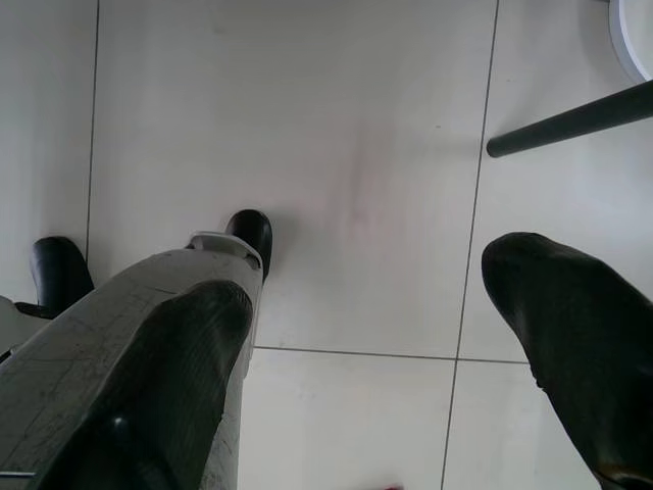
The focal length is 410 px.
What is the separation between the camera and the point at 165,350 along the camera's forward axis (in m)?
0.07

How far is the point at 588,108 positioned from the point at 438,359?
40.8cm

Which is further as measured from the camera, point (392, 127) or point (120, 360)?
point (392, 127)

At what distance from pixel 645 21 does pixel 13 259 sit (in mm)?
924

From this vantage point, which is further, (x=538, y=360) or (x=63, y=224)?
(x=63, y=224)

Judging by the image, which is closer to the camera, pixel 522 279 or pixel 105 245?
pixel 522 279

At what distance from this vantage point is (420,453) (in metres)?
0.63

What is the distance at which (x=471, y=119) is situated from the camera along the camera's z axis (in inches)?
22.47

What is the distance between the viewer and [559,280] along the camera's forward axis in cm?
7.6

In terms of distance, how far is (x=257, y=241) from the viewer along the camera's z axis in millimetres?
547

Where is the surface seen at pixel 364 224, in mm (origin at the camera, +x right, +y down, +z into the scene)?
(55, -20, 583)

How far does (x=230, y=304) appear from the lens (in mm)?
88

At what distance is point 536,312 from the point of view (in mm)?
80

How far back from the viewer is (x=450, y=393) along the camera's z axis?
628 millimetres

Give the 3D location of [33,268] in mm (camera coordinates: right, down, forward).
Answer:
(-403, 43, 561)

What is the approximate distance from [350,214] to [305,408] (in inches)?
11.77

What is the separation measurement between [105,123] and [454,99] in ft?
1.57

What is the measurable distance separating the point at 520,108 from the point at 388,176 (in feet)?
0.68

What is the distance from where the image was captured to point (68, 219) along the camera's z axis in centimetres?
56.3

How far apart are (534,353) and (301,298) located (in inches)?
20.35

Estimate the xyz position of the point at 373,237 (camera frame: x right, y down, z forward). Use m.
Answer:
(0.068, -0.001, 0.585)
